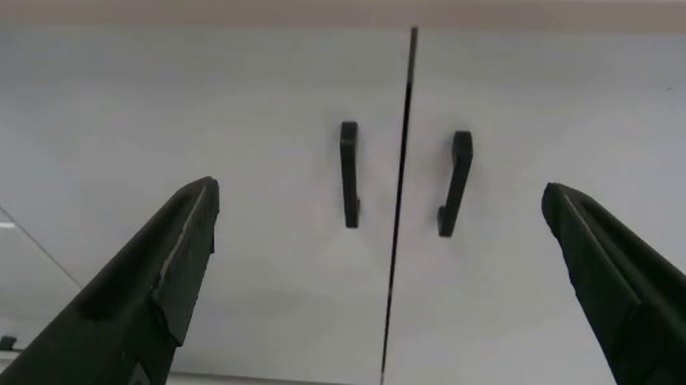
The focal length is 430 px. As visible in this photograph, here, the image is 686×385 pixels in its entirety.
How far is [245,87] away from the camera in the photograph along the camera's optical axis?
0.290 m

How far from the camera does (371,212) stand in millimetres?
375

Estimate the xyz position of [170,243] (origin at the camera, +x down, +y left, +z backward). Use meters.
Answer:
(0.011, 0.038, -0.095)

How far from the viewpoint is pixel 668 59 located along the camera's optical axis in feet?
0.810

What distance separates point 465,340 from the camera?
0.547m

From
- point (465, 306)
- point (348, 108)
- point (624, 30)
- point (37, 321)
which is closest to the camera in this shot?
point (624, 30)

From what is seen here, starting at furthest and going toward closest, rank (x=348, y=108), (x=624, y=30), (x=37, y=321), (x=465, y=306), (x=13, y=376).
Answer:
(x=37, y=321), (x=465, y=306), (x=348, y=108), (x=624, y=30), (x=13, y=376)

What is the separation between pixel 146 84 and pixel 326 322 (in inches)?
14.48

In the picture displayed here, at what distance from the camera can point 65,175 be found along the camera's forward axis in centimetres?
37.1

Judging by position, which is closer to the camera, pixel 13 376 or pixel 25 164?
pixel 13 376

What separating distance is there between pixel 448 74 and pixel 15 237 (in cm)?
46.5

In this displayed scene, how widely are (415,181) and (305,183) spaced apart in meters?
0.090

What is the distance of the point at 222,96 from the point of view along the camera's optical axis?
29.7 cm

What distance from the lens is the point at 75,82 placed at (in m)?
0.292

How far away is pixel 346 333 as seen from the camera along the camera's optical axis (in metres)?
0.566

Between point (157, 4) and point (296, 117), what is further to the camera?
point (296, 117)

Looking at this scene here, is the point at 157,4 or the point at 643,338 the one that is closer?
the point at 643,338

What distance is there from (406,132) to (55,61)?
9.31 inches

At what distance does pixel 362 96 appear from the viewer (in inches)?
11.48

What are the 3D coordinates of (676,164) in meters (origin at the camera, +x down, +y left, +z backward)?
(-0.020, -0.241, -0.304)

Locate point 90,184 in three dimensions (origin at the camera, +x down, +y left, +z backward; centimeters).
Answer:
(-0.7, 22.0, -37.8)

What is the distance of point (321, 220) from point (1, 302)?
50.5cm

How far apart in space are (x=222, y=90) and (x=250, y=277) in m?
0.252
